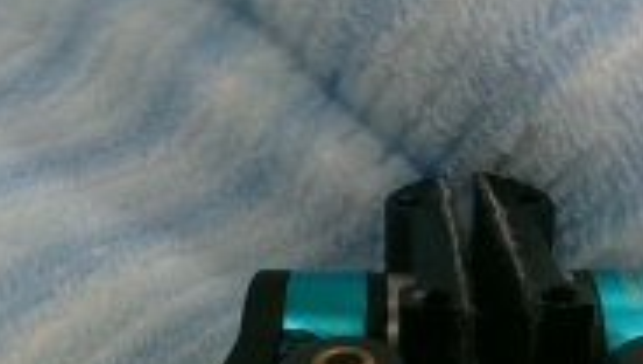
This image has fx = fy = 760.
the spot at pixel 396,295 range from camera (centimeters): 7.8
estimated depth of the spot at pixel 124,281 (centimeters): 9.1
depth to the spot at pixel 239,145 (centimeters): 10.4
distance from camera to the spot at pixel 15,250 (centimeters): 10.6
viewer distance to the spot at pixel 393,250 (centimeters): 8.8
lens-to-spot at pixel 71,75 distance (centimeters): 11.4
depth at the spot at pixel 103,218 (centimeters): 9.7
